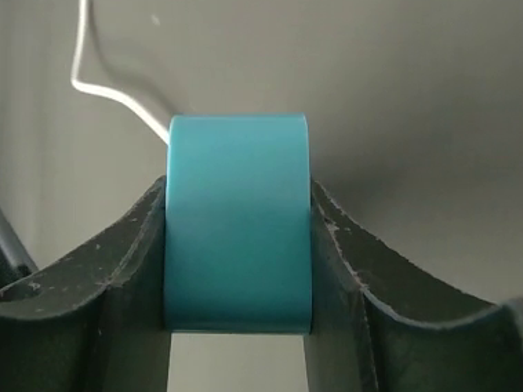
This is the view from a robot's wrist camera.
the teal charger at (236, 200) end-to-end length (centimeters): 4.7
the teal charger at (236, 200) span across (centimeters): 3.1
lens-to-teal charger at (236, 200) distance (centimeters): 11.9
